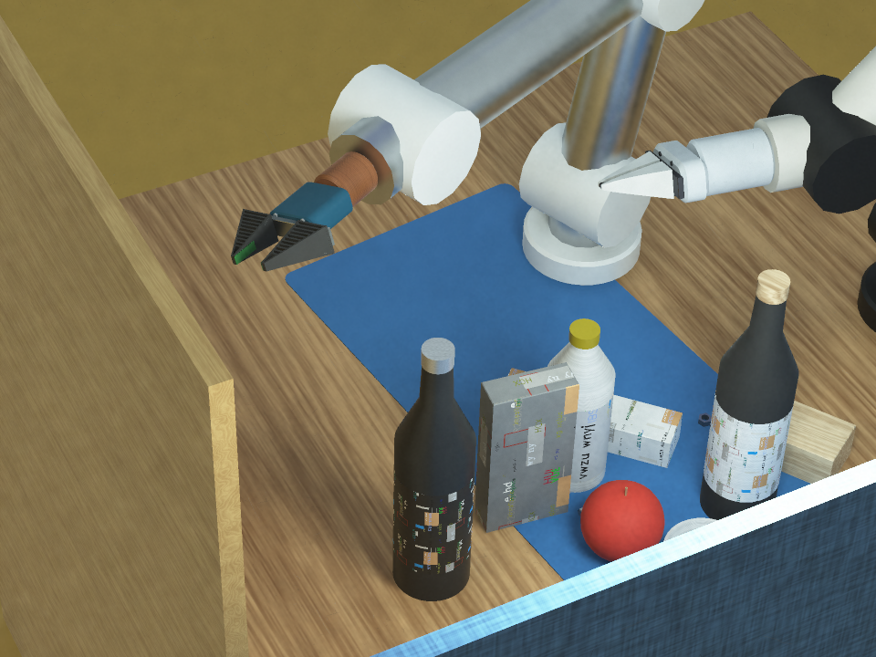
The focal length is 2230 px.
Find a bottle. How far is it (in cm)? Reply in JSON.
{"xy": [433, 484], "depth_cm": 204.4}
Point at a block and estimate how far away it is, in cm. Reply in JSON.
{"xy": [816, 443], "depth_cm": 226.1}
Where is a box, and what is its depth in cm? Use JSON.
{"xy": [526, 446], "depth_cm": 215.4}
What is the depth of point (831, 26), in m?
4.017
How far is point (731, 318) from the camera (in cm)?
246.3
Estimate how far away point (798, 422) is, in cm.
228.4
